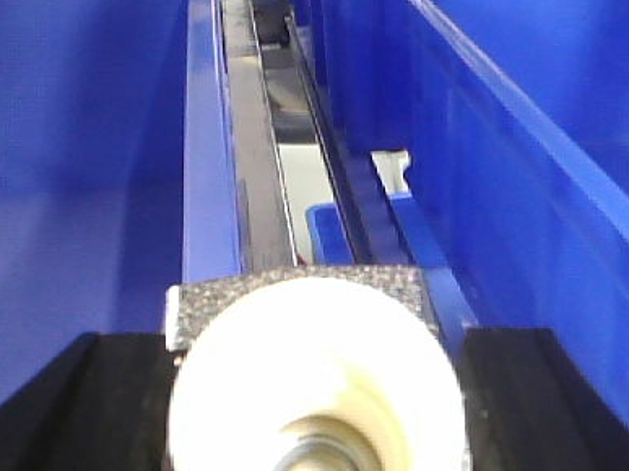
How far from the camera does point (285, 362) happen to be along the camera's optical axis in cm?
10.5

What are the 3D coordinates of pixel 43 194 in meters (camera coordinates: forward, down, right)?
(0.607, -0.032, -0.207)

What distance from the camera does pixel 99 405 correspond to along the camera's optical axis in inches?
3.80

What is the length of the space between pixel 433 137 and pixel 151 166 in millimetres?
218

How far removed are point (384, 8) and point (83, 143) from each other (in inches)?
9.85

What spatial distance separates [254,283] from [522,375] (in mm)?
37

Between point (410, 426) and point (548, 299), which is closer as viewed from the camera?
point (410, 426)

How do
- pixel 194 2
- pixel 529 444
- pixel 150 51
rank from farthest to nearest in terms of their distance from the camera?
pixel 150 51, pixel 194 2, pixel 529 444

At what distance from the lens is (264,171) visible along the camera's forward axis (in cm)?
63.7

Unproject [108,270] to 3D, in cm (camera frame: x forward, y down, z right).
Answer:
(53.3, 2.3, -13.7)

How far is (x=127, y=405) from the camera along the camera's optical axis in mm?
97

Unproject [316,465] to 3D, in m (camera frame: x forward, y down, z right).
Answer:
(0.103, 0.029, 0.000)

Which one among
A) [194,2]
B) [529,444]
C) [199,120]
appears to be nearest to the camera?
[529,444]

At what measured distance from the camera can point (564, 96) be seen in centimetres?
62.8

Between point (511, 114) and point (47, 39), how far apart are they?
0.344 meters

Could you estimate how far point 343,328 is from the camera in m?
0.106

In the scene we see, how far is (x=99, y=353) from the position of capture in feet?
0.344

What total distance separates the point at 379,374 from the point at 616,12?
0.572 metres

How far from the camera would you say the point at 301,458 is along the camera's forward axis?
0.103 meters

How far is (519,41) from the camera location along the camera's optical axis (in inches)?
23.44

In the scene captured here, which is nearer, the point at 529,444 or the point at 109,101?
the point at 529,444

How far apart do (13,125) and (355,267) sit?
0.537 m

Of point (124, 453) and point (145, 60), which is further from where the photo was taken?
point (145, 60)
